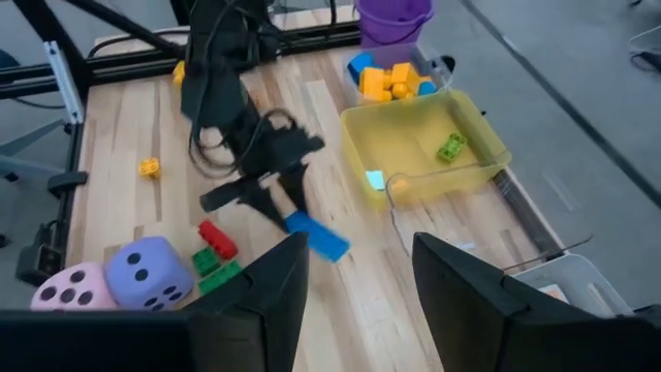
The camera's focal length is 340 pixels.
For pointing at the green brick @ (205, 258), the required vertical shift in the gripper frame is down.
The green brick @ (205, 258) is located 44 centimetres from the end effector's fingertips.
